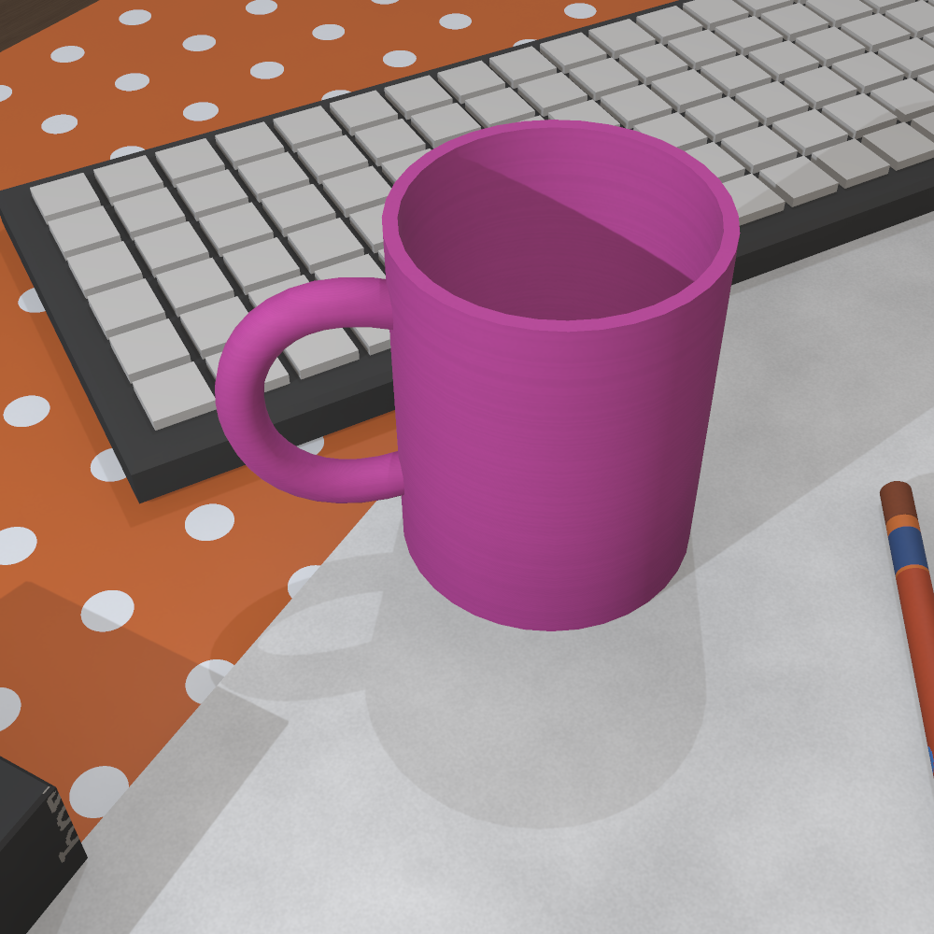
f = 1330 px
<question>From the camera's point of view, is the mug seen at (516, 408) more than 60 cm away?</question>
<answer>no</answer>
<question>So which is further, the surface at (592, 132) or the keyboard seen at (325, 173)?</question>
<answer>keyboard seen at (325, 173)</answer>
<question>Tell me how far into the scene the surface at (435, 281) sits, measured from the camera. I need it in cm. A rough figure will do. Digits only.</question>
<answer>29</answer>
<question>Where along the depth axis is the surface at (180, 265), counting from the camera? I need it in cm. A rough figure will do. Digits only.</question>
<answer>36</answer>
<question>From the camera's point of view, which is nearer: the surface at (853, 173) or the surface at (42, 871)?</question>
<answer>surface at (42, 871)</answer>
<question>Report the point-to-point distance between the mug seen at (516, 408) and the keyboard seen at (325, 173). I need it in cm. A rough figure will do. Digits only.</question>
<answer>17</answer>
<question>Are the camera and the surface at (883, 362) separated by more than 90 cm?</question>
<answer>no</answer>
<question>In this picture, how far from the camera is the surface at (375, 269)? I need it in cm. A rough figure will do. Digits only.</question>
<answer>36</answer>
